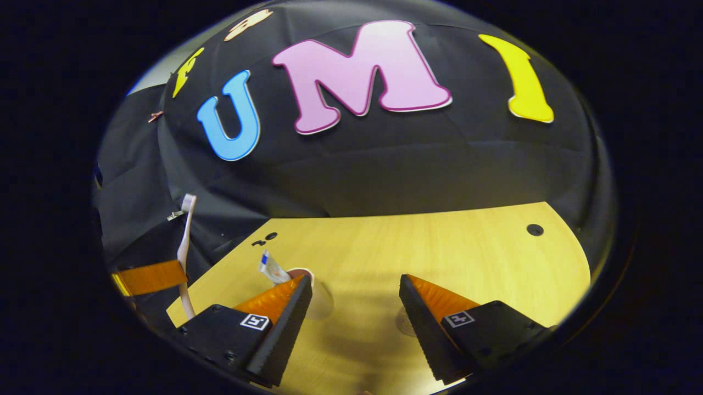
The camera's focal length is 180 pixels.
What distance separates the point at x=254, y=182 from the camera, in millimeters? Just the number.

576

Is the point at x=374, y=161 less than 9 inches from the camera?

no

